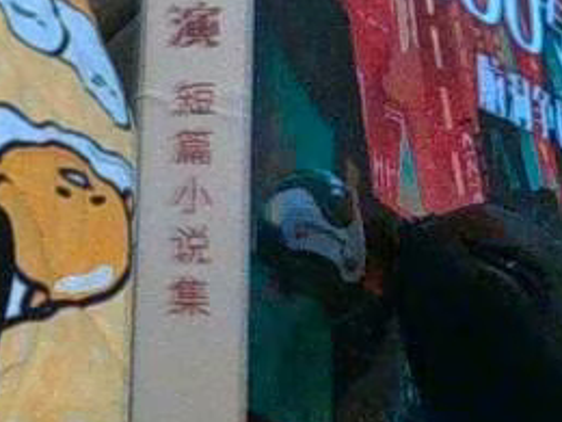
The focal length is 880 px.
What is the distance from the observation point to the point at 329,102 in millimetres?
98

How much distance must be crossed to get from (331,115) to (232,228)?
2.7 centimetres

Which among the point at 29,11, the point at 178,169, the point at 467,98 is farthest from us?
the point at 29,11

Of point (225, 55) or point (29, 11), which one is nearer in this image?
point (225, 55)

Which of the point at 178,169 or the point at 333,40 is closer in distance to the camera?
the point at 178,169

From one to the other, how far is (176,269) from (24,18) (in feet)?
2.00

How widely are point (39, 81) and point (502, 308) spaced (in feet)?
1.80

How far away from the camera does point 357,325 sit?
0.10 meters

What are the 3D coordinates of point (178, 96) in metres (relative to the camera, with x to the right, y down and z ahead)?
(-0.009, -0.010, 0.078)

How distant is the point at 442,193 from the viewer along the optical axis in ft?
0.42

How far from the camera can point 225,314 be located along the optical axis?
7.5 centimetres

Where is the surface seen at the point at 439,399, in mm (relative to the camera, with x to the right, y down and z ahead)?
(16, 20, 97)

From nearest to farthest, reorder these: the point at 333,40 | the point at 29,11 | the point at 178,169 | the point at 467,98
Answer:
the point at 178,169
the point at 333,40
the point at 467,98
the point at 29,11

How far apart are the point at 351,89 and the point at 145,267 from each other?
1.60 inches

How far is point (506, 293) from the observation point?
8.5 centimetres

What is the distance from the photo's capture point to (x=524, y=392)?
0.262ft

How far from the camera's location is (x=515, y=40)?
16.6 cm

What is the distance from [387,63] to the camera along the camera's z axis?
117 mm

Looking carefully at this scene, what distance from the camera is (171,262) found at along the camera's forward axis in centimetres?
7.6

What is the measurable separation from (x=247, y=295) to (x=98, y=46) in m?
0.70

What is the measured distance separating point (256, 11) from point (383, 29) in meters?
0.04

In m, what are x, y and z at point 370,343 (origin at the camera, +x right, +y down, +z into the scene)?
(0.010, 0.015, 0.106)

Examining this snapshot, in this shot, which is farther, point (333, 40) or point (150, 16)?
point (333, 40)
